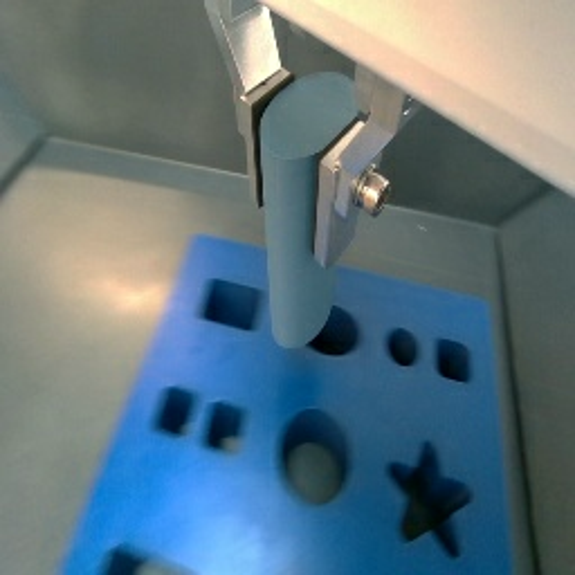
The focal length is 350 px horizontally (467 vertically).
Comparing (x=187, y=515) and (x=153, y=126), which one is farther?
(x=153, y=126)

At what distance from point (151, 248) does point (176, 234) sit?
1.04 inches

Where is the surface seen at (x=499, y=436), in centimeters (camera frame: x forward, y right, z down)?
(21.1, 13.3, 6.8)

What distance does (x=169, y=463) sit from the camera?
20.7 cm

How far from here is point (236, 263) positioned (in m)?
0.276

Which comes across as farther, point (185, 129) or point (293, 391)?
point (185, 129)

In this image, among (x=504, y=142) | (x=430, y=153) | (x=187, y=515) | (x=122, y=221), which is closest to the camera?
(x=504, y=142)

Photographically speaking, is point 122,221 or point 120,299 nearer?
point 120,299

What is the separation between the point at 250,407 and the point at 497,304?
0.237 meters

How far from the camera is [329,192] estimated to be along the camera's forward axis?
116mm

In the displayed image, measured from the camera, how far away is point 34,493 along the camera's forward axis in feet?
0.815

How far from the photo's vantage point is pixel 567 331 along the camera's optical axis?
0.254 metres

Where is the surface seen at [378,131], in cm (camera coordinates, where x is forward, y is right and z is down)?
(10.4, 2.9, -3.5)

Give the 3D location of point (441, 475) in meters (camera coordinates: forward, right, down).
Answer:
(0.203, 0.093, 0.082)

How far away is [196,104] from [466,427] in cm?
33.3

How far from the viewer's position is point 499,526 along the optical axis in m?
0.188

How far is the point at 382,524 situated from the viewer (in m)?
0.190

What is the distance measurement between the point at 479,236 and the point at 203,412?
0.298m

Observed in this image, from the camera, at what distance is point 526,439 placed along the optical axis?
25.0cm

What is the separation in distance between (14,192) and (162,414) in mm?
316

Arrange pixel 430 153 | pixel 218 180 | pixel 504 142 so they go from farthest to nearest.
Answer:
pixel 218 180, pixel 430 153, pixel 504 142

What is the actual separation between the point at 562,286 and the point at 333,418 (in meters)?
0.201

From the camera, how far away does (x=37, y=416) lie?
0.274 metres
